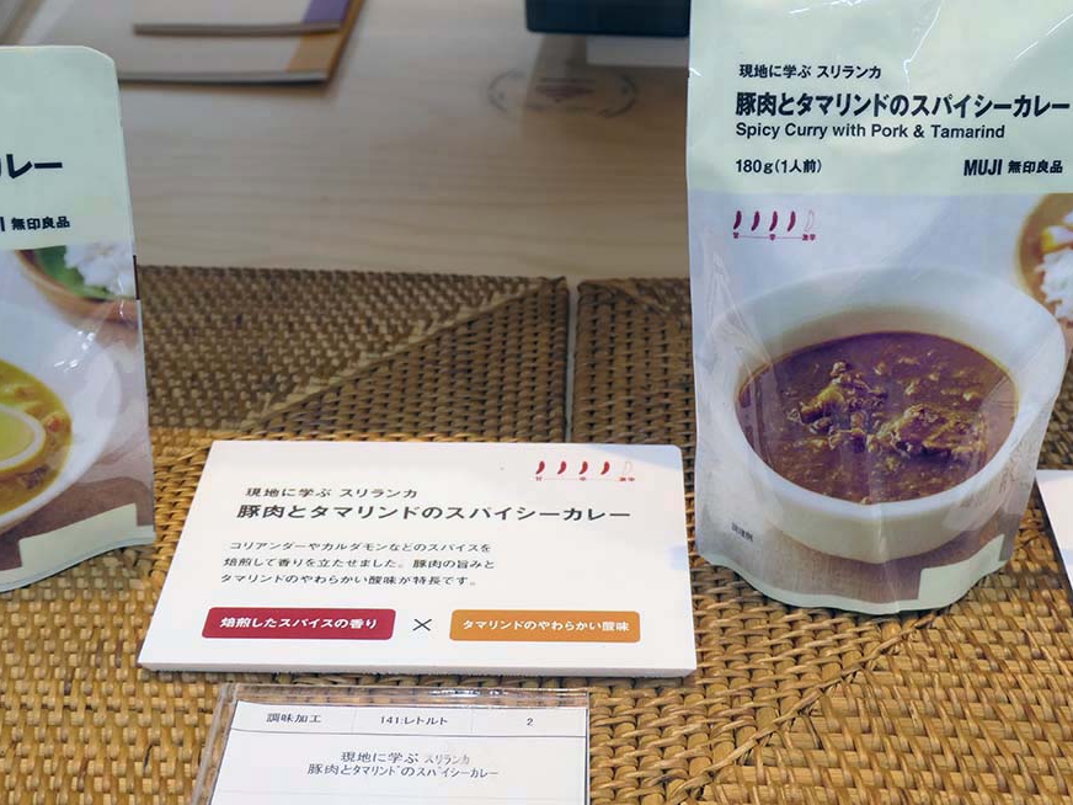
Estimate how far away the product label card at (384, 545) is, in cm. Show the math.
Edges: (170, 563), (691, 570)
True size ≈ 15.8 cm
Apparent size = √((691 − 170)² + (570 − 563)²) = 521 px
Focal length ≈ 1600 px
Depth = focal length × true size / apparent size = 1600 × 15.8 / 521 = 48.5 cm
